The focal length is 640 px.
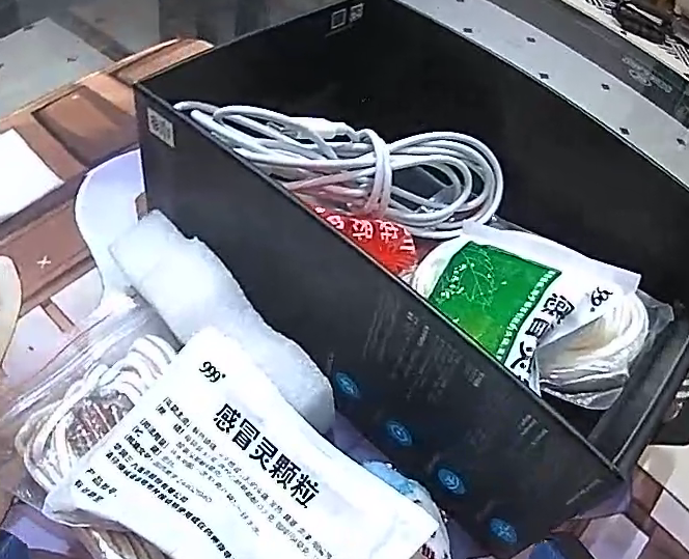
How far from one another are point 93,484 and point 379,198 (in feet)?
0.437

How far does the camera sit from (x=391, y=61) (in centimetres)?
26.0

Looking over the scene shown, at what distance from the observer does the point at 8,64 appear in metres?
0.359

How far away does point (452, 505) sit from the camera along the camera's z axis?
184mm

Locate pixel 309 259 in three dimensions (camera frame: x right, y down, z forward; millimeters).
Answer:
(-9, -5, 169)

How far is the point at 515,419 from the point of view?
0.143 m

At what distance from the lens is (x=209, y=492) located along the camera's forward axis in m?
0.146

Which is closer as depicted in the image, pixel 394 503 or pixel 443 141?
pixel 394 503

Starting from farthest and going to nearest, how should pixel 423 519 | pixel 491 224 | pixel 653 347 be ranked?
pixel 491 224, pixel 653 347, pixel 423 519

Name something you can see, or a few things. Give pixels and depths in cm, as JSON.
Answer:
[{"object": "white sachet", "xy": [250, 497], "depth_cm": 15.2}, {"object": "black box", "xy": [415, 395], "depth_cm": 16.8}]

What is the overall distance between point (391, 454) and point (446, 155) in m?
0.109

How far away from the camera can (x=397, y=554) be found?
0.141 m

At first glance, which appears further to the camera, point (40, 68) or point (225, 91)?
point (40, 68)

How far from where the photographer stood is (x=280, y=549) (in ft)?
0.470

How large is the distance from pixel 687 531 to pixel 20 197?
0.299 m

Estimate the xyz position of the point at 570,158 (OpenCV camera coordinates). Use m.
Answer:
(0.084, -0.047, 0.226)

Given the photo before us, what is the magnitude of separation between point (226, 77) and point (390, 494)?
0.487 feet

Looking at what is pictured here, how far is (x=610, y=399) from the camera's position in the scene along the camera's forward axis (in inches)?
7.46
